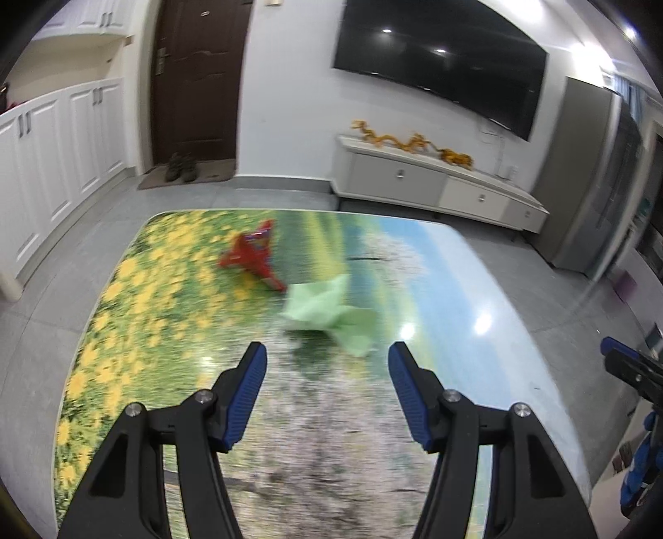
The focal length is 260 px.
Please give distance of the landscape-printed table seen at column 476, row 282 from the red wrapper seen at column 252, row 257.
33.0 cm.
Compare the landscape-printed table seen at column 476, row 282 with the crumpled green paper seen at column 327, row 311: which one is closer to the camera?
The crumpled green paper.
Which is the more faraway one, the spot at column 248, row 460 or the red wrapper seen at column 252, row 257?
The red wrapper seen at column 252, row 257.
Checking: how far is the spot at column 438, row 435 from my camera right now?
6.3 cm.
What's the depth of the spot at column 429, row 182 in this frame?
132.2 cm.
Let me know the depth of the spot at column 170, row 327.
22.1 cm.
